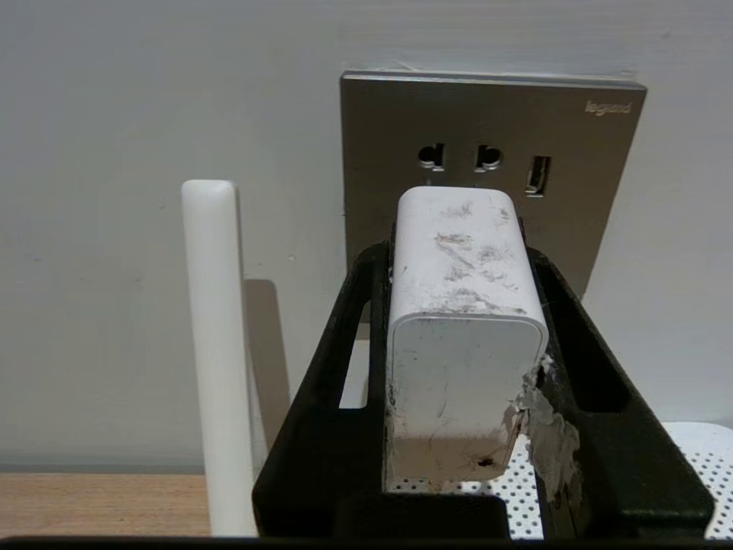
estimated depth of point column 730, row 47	13 cm.
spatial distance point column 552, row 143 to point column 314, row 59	7 cm.
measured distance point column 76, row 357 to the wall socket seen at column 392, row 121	16 cm.
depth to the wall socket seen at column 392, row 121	14 cm.
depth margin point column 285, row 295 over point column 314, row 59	4 cm.
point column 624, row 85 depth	13 cm.
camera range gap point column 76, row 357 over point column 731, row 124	6 cm.
